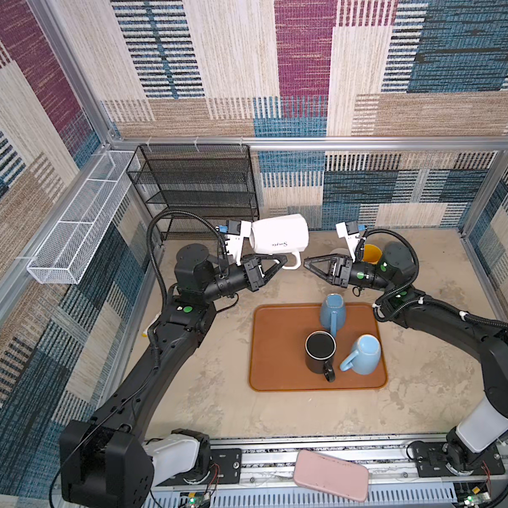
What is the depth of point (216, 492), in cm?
71.9
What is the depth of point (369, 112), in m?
0.92
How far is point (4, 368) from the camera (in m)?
0.62
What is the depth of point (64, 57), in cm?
76.4
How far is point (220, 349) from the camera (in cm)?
94.3
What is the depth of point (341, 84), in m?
0.85
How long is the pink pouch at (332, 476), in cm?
17.2
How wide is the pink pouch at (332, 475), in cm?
6.9
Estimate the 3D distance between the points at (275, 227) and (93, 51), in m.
0.64
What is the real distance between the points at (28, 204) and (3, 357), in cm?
31.2
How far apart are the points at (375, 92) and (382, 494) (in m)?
0.99
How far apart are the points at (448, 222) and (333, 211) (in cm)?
46.0
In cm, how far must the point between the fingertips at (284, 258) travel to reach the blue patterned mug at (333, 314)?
29.2
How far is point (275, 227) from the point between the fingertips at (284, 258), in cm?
7.1
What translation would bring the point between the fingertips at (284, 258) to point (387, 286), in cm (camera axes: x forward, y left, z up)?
-3.3, -21.6, -6.0
